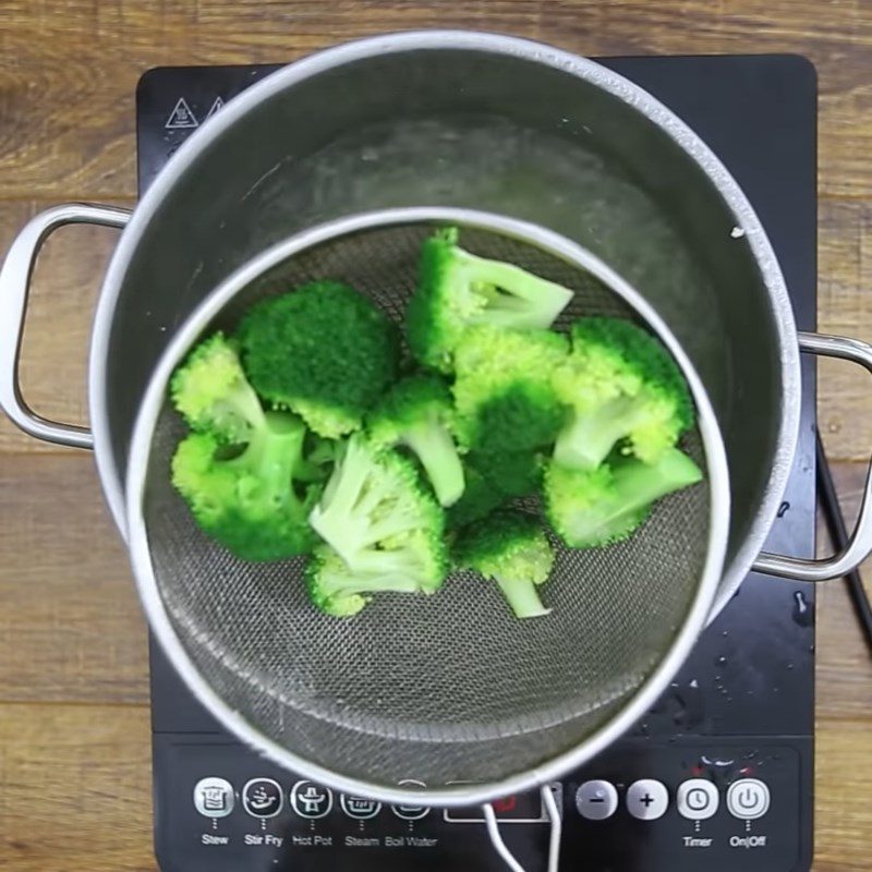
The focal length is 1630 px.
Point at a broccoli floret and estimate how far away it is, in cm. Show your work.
Location: (612, 496)
Opposite edges: (547, 518), (698, 467)
Apparent span = √((698 - 547)² + (518 - 467)²) = 159 px
Actual span ≈ 5.4 cm
Distance from the camera = focal length · actual span / apparent span = 1630 · 5.4 / 159 = 55.4 cm
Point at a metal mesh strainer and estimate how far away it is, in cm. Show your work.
Location: (441, 641)
Opposite edges: (136, 427), (646, 702)
Apparent span = √((646 - 136)² + (702 - 427)²) = 579 px
Actual span ≈ 20.8 cm
Distance from the camera = focal length · actual span / apparent span = 1630 · 20.8 / 579 = 58.6 cm
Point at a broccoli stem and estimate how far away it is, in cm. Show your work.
Location: (516, 294)
Opposite edges: (456, 262), (557, 315)
Apparent span = √((557 - 456)² + (315 - 262)²) = 114 px
Actual span ≈ 3.9 cm
Distance from the camera = focal length · actual span / apparent span = 1630 · 3.9 / 114 = 55.8 cm
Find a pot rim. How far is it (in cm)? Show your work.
Location: (535, 57)
Opposite edges: (143, 198), (786, 286)
Apparent span = √((786 - 143)² + (286 - 198)²) = 649 px
Actual span ≈ 22.7 cm
Distance from the camera = focal length · actual span / apparent span = 1630 · 22.7 / 649 = 57.0 cm
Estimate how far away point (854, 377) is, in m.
0.672
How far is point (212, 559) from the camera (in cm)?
59.2
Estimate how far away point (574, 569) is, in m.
0.611
